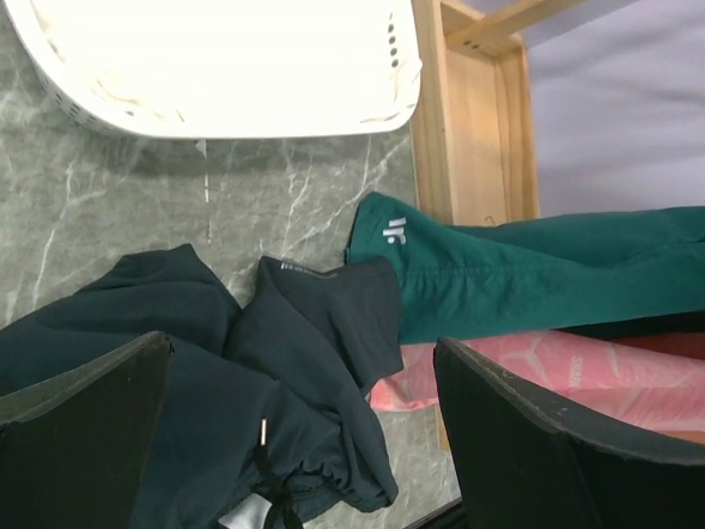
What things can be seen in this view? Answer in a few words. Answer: White basket, dark clothing, green and pink fabric, wooden frame, gripper jaws
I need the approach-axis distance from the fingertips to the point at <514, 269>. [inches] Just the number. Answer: 7.1
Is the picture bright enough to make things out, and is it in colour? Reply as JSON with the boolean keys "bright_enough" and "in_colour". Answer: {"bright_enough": true, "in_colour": true}
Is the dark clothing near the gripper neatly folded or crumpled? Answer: The dark clothing is lying crumpled.
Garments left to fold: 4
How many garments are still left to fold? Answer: There are 4 garments left to fold.
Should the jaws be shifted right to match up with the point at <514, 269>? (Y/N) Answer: Y
